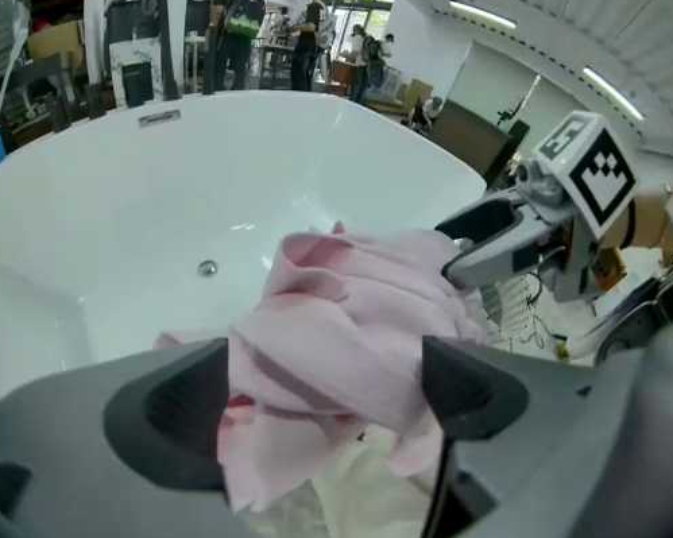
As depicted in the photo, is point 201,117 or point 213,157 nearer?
point 201,117

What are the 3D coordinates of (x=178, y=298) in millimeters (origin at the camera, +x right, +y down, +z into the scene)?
(-486, 105, 541)

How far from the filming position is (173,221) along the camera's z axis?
519mm

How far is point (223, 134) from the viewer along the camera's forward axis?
0.469 metres

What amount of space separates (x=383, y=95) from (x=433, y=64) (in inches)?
58.89

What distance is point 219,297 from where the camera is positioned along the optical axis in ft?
1.927

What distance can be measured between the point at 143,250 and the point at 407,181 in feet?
3.017

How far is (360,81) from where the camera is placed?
2.449 meters

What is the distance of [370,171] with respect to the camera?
2.390 feet

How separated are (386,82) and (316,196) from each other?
18.124ft

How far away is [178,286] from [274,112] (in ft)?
2.133

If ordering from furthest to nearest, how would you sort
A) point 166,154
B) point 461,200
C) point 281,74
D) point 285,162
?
point 281,74 → point 285,162 → point 461,200 → point 166,154

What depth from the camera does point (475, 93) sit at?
308.1 centimetres

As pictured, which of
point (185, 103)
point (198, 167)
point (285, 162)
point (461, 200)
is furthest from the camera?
point (285, 162)

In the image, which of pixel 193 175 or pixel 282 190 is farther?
pixel 282 190

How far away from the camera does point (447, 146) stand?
3.600ft

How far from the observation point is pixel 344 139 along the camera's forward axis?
733 millimetres

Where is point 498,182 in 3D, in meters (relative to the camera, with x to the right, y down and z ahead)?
(2.390, -1.194, 2.356)

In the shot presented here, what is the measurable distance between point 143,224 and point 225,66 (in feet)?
6.547

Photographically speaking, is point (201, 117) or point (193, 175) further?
point (193, 175)

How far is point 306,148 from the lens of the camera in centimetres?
72.5

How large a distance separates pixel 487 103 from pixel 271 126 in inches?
212.97

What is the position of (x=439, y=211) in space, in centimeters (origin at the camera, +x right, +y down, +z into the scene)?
(35.6, -19.4, 64.1)
